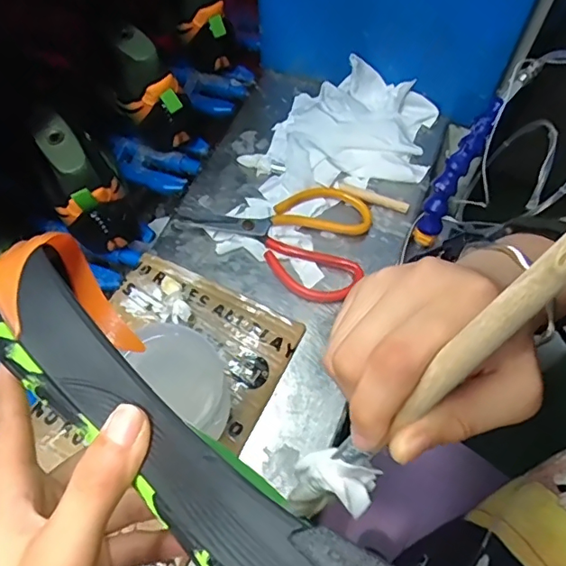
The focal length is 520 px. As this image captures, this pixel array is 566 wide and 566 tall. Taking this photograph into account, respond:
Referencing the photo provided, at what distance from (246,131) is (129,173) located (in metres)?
0.152

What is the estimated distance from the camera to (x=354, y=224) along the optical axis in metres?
0.548

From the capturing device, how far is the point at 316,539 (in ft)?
0.466

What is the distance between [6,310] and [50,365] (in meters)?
0.030

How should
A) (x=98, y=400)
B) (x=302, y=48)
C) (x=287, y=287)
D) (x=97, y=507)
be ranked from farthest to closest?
(x=302, y=48), (x=287, y=287), (x=98, y=400), (x=97, y=507)

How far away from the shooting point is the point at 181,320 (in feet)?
1.548

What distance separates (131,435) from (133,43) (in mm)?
476

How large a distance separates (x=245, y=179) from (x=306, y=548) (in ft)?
1.597

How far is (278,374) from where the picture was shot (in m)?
0.462

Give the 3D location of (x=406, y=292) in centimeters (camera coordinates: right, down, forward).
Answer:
(4.4, 0.3, 18.8)

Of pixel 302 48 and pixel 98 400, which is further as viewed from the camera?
pixel 302 48

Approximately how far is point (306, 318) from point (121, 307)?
17.5cm

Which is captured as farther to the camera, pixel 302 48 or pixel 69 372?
pixel 302 48

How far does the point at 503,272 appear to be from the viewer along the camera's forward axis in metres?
0.252

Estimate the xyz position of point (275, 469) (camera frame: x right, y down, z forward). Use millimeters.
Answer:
(-6, 152, 426)

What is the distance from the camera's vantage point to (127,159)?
64.9 cm

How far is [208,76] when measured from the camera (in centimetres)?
71.1

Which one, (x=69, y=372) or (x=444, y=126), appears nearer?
(x=69, y=372)

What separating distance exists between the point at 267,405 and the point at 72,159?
274 mm

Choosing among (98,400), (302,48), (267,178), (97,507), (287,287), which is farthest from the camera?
(302,48)

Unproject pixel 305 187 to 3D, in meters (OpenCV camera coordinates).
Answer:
(0.025, -0.103, 0.562)

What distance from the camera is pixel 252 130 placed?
623 millimetres

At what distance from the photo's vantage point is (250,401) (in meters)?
0.446
